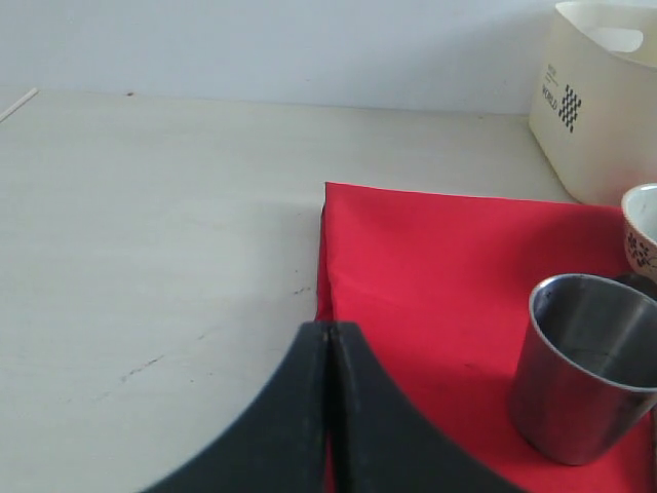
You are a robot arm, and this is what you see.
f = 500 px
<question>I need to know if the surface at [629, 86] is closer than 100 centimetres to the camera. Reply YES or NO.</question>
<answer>YES</answer>
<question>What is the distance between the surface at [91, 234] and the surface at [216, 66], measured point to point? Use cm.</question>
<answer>30.3</answer>
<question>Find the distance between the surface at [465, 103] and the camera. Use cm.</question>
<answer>66.6</answer>
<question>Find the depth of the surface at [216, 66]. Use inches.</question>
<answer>25.1</answer>
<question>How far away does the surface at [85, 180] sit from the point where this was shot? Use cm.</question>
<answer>48.9</answer>
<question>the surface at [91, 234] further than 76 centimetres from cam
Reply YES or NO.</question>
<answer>NO</answer>
